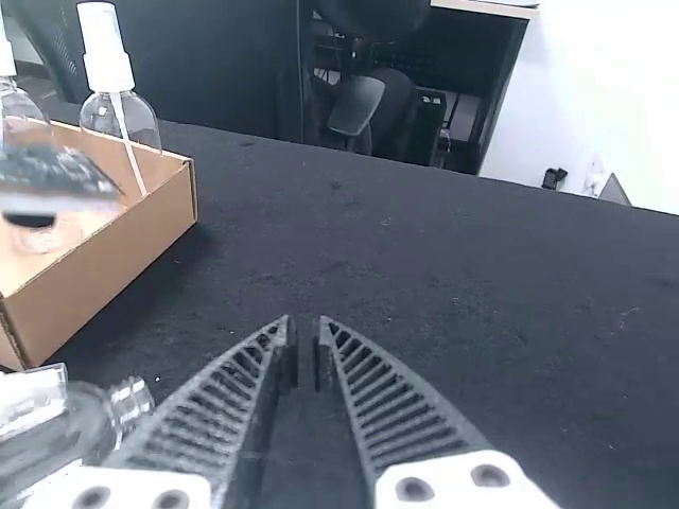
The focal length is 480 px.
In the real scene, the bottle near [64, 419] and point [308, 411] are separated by ten centimetres, point to point.
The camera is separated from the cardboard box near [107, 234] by twenty-five centimetres.
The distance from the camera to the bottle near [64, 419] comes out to twenty centimetres.
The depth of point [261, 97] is sixty centimetres.
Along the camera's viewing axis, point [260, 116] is sixty-two centimetres out.
